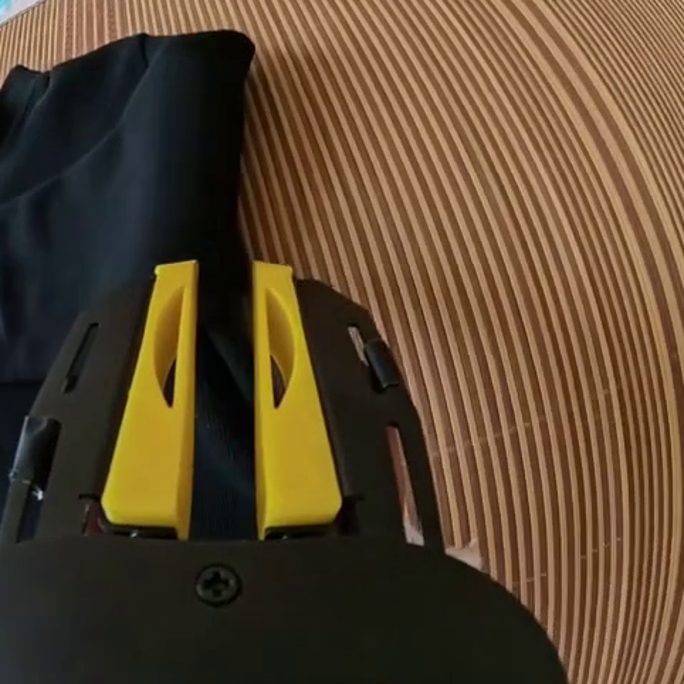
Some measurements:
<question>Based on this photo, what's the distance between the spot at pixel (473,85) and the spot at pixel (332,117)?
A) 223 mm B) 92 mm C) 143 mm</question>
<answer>B) 92 mm</answer>
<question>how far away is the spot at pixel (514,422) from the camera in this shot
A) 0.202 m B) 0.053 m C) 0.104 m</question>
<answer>A) 0.202 m</answer>
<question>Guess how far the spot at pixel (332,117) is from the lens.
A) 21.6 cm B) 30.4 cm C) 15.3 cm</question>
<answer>A) 21.6 cm</answer>
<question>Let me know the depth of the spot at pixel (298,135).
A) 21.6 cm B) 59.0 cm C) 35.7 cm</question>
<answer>A) 21.6 cm</answer>
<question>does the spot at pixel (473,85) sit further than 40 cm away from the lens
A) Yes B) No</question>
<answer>B) No</answer>
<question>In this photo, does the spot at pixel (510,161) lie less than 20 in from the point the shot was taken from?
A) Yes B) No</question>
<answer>A) Yes</answer>
